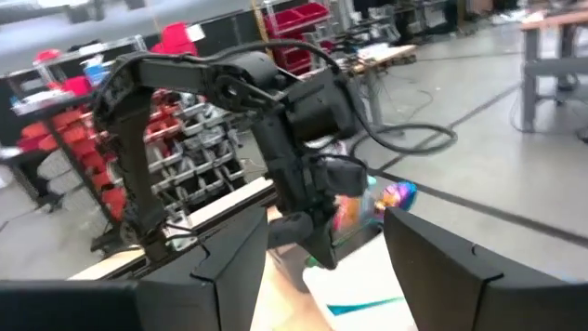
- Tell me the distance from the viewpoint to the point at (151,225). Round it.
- Roughly 2 feet.
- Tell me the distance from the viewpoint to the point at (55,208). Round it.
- Roughly 12 feet.
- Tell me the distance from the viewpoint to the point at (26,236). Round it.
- Roughly 10 feet.
